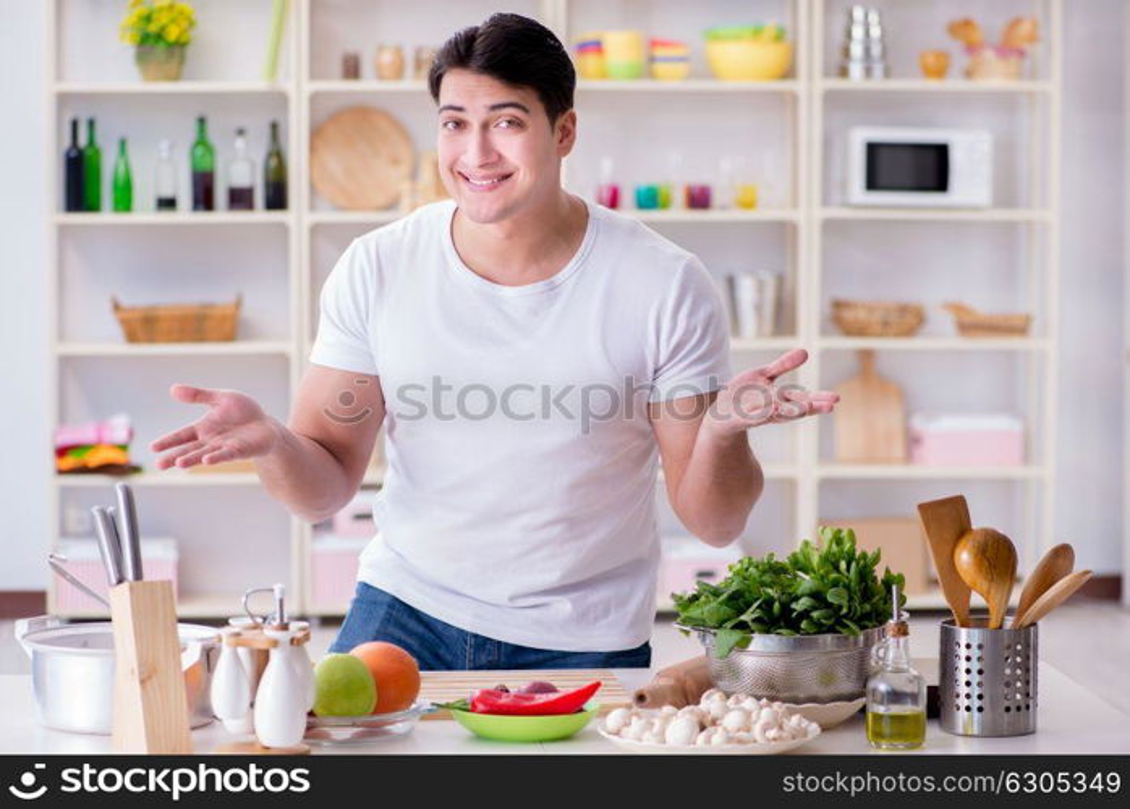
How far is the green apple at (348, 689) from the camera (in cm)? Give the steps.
Opposite edges: (314, 686), (375, 686)
Physical size: about 7.2 cm
Size in pixels = 375 - 314 = 61 px
Focal length: about 2840 px
Depth = focal length * physical size / size in pixels = 2840 * 7.2 / 61 = 335.2 cm
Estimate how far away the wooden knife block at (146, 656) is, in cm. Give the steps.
Opposite edges: (149, 580), (152, 753)
Physical size: about 19.3 cm
Size in pixels = sqrt((152 - 149)^2 + (753 - 580)^2) = 173 px
Depth = focal length * physical size / size in pixels = 2840 * 19.3 / 173 = 316.8 cm
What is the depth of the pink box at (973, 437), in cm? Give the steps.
Opposite edges: (909, 440), (1025, 440)
Physical size: about 29.3 cm
Size in pixels = 1025 - 909 = 116 px
Depth = focal length * physical size / size in pixels = 2840 * 29.3 / 116 = 717.3 cm
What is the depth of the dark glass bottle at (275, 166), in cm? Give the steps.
Opposite edges: (275, 120), (275, 211)
Physical size: about 22.4 cm
Size in pixels = 211 - 120 = 91 px
Depth = focal length * physical size / size in pixels = 2840 * 22.4 / 91 = 699.1 cm
